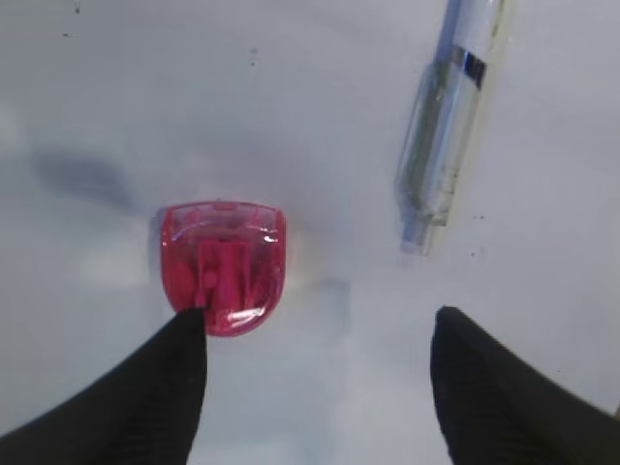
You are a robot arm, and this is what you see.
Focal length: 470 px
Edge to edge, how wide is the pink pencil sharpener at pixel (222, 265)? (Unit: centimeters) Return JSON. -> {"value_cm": 3.7}
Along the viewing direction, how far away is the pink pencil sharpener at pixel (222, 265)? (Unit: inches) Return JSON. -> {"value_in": 5.6}
